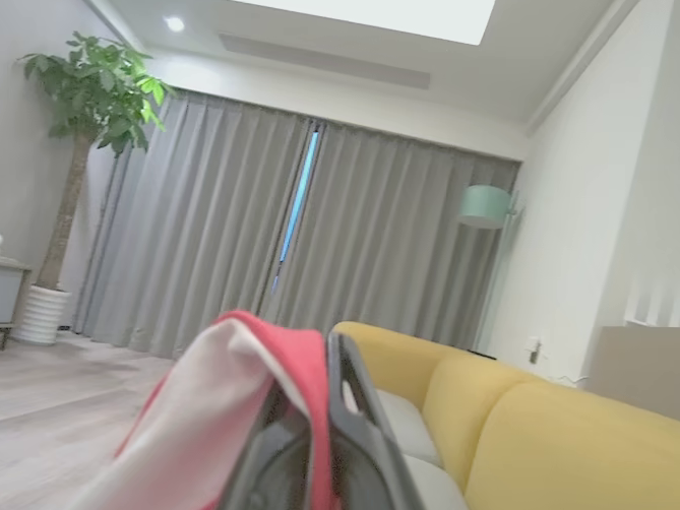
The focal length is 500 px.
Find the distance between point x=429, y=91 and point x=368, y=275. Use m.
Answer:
1.32 m.
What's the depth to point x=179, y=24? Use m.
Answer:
3.60 m.
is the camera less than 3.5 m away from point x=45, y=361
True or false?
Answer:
True.
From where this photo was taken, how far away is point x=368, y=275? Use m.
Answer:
3.61 m.
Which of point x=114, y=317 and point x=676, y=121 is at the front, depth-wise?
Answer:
Point x=676, y=121.
